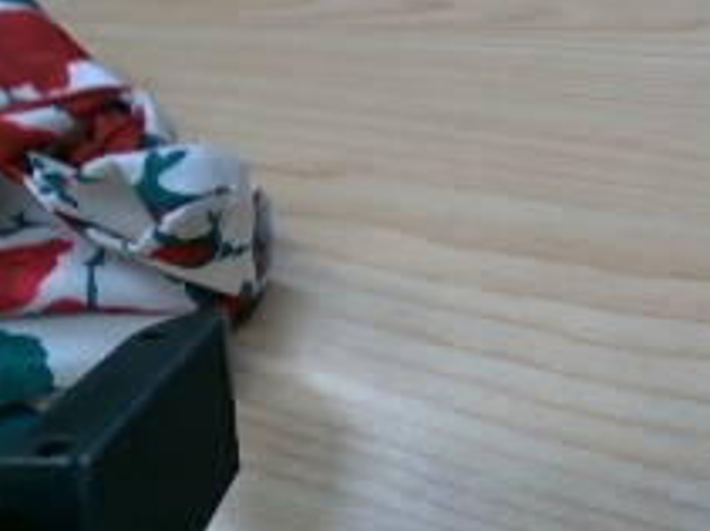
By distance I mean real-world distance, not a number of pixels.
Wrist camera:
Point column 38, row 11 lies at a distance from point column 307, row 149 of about 3 inches.
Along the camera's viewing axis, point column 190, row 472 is 3 inches out.
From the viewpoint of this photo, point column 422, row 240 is 7 inches away.
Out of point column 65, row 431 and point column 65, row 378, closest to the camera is point column 65, row 431.
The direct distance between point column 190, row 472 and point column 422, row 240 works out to 4 inches.
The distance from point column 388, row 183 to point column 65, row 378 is 4 inches.
